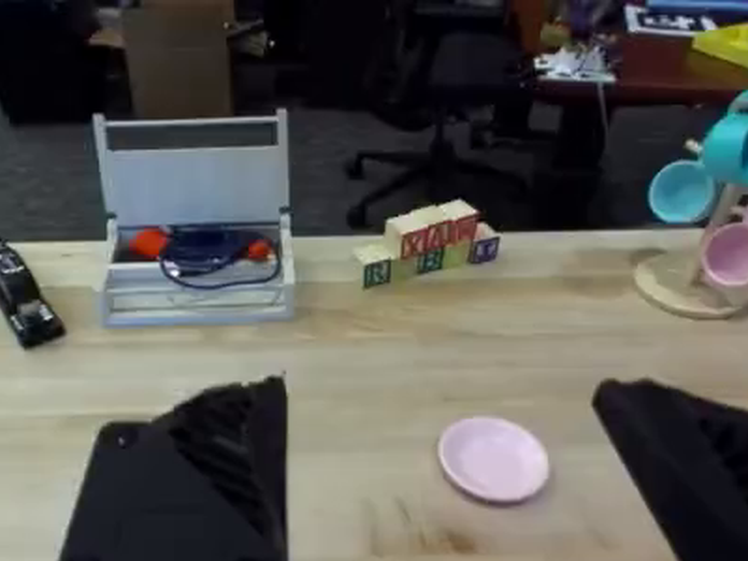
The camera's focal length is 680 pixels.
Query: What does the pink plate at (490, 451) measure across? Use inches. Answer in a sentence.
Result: The pink plate at (490, 451) is approximately 3.0in in width.
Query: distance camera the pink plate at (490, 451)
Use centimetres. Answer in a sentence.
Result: The pink plate at (490, 451) sits 51.0cm from the camera.
